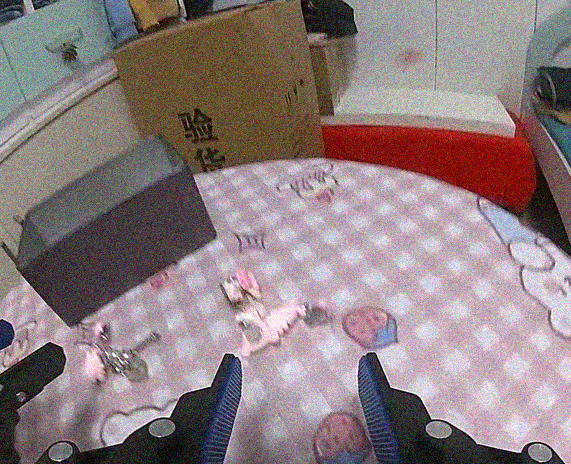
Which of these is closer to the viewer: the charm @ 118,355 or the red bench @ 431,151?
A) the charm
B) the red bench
A
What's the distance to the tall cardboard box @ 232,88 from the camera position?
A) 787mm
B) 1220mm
A
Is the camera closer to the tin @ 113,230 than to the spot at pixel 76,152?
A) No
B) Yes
B
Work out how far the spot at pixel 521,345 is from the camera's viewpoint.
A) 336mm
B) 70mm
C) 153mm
C
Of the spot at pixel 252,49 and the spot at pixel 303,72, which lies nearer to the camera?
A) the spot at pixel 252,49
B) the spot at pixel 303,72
A
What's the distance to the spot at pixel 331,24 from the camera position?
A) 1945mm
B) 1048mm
B
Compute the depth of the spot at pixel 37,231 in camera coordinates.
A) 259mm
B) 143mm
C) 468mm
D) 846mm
A
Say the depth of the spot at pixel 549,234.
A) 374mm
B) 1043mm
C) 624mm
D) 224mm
B
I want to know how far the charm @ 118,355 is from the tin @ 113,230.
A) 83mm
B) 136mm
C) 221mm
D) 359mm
A
